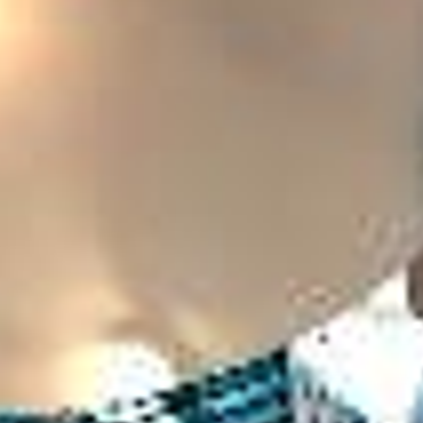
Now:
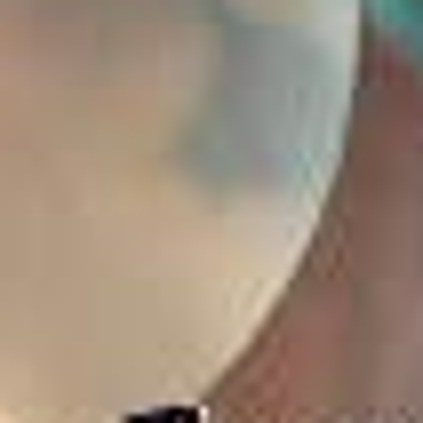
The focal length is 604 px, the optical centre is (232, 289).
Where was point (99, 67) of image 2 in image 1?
out of view
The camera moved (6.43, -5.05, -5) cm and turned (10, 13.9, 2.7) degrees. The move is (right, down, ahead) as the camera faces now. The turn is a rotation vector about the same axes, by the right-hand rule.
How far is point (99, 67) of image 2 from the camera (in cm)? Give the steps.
Same point in image 1: out of view, so can't triangulate
Estimated depth ≈ 42.2 cm
